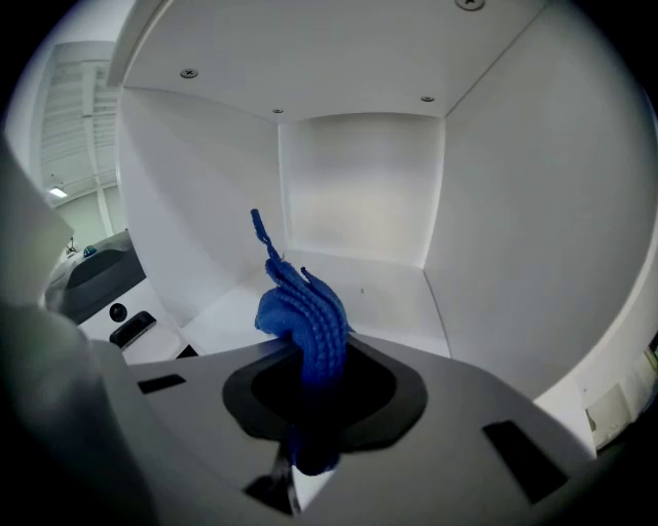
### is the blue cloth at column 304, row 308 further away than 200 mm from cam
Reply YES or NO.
NO

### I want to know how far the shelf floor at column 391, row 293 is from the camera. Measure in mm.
190 mm

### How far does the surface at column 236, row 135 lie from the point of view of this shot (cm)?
15.0 cm

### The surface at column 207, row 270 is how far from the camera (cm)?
15.5 cm

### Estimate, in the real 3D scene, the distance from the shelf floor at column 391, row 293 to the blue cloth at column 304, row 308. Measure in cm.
13.6 cm

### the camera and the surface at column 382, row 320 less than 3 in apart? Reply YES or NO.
NO

